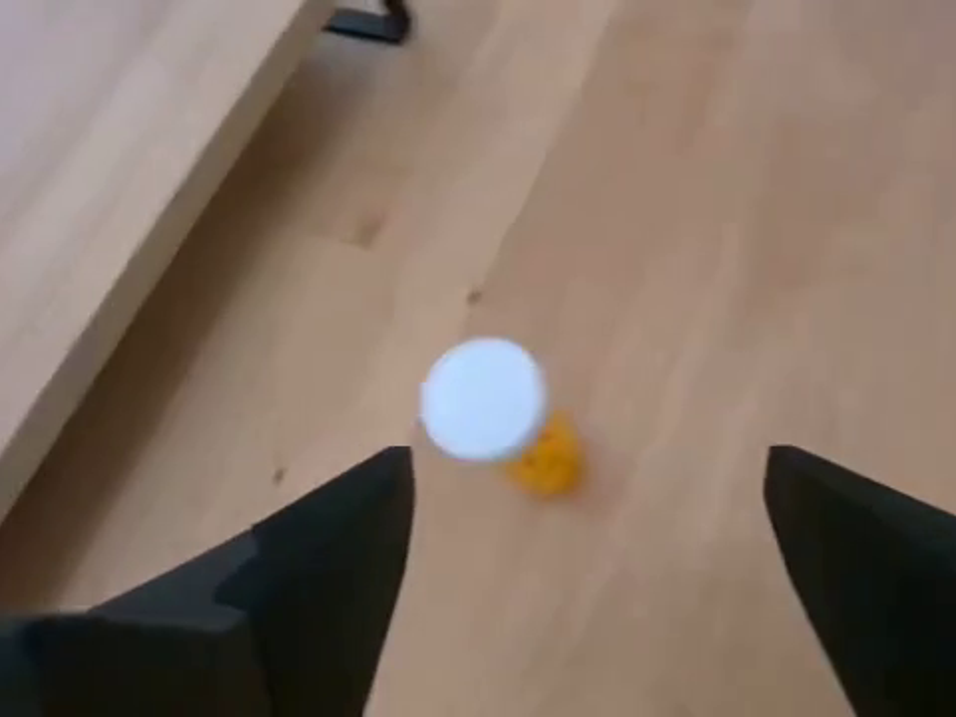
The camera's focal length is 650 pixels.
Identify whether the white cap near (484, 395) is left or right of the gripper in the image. left
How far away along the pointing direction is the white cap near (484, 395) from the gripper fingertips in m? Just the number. 0.025
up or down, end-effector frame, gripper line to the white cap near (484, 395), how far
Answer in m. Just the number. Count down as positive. -0.005
